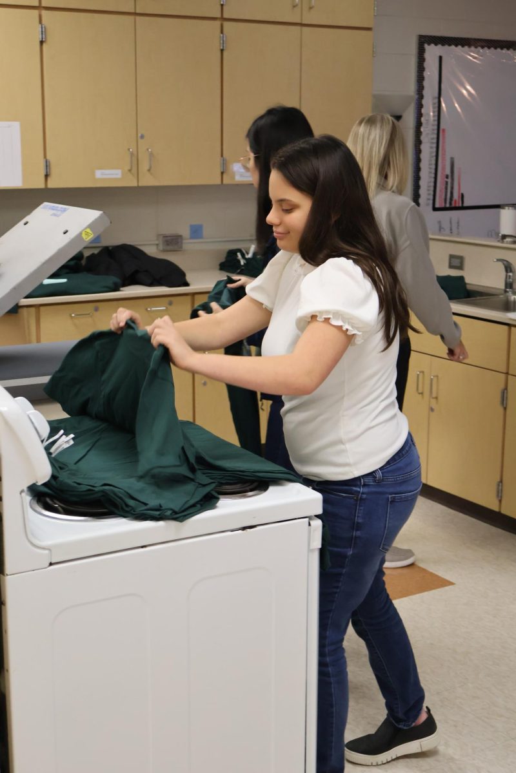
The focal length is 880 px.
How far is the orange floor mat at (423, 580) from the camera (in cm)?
324.8
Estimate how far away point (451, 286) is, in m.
4.031
